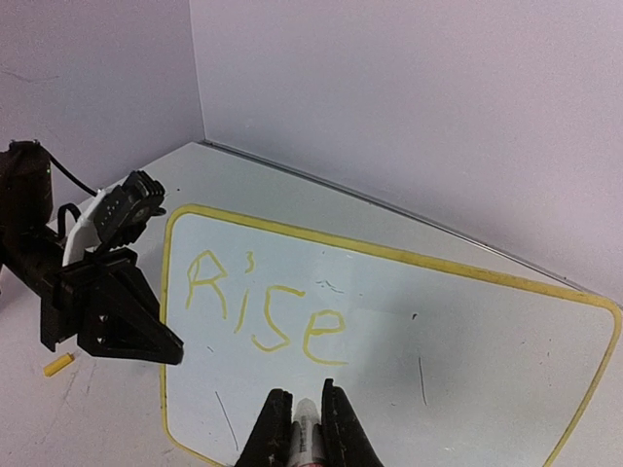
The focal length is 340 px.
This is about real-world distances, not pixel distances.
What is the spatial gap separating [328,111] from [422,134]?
0.175 meters

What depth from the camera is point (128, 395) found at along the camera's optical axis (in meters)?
0.296

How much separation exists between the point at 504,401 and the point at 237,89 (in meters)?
0.704

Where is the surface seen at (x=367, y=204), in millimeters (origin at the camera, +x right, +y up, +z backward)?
(109, 51, -566)

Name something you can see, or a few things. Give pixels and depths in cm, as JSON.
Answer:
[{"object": "marker", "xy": [305, 440], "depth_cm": 7.2}]

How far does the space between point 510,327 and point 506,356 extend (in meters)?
0.019

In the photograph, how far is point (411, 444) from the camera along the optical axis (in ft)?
0.601

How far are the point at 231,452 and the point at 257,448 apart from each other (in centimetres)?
21.5

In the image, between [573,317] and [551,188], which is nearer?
[573,317]

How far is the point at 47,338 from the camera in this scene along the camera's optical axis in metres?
0.190

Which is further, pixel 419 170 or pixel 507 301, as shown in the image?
pixel 419 170

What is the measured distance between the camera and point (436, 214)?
21.59 inches

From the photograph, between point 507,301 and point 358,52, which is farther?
point 358,52

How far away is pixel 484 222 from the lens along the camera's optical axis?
0.498 meters

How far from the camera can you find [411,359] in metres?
0.177

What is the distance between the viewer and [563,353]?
0.489ft

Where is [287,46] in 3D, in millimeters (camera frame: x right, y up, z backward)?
(-29, 339, -538)

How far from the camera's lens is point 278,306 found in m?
0.196
